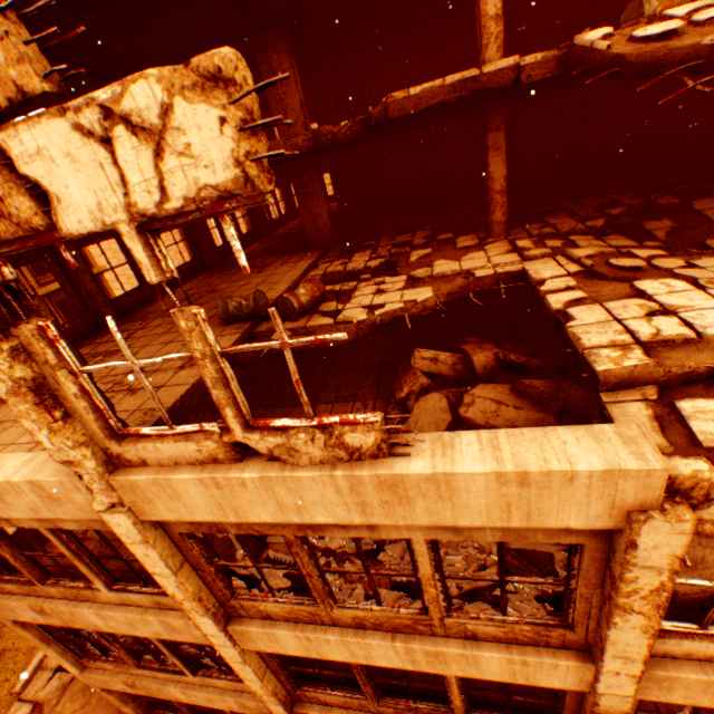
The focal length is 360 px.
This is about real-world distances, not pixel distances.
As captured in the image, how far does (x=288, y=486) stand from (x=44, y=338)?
2.43 m

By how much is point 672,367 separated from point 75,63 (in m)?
12.8

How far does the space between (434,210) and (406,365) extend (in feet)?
26.8

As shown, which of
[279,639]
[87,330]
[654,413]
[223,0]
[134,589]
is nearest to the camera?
[654,413]

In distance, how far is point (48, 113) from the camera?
6.75 feet

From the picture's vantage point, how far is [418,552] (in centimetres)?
356

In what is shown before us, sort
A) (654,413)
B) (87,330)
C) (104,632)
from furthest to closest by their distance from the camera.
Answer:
(87,330) > (104,632) > (654,413)

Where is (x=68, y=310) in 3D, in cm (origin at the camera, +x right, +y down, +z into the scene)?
(-2326, -373, 2880)

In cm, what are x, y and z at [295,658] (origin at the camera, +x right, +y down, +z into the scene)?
(-124, 607, 718)

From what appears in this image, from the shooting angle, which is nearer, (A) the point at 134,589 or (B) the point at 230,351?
(B) the point at 230,351

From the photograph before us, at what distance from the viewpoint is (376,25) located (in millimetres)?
10914

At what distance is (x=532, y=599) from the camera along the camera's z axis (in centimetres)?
453

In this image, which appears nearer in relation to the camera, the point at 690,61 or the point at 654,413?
the point at 654,413

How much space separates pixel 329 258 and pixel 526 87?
20.7 feet

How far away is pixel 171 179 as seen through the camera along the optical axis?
2.13 m

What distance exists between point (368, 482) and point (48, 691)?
15.2 metres

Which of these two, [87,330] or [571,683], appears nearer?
[571,683]

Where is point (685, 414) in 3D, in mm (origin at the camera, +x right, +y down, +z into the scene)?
(3014, 527, 3275)

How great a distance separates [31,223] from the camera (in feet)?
8.02

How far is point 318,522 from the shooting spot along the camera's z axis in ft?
11.1

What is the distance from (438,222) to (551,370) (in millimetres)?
6372

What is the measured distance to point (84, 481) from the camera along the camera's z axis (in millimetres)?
3684

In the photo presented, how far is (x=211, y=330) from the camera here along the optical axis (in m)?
2.74
